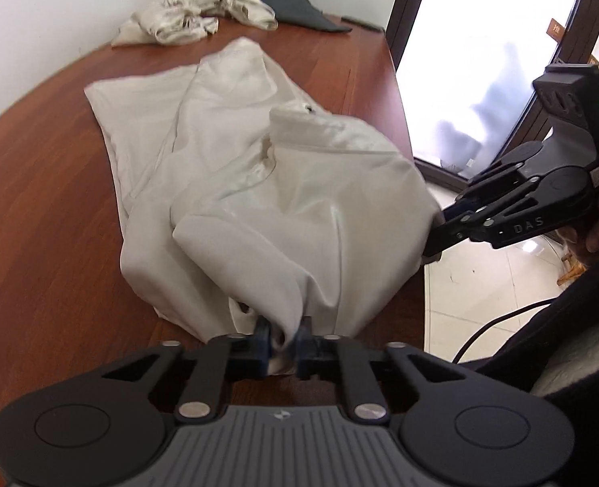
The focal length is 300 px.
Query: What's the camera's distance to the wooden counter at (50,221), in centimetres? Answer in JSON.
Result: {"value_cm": 19.9}
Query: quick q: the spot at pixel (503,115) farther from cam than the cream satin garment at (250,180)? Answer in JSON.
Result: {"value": true}
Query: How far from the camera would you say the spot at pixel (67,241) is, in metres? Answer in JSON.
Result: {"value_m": 0.192}
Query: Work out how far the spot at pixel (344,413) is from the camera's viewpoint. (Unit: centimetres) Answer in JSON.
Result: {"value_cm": 6.0}
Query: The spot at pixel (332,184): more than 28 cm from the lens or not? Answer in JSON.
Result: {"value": false}
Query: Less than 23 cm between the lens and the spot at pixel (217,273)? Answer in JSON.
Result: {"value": true}
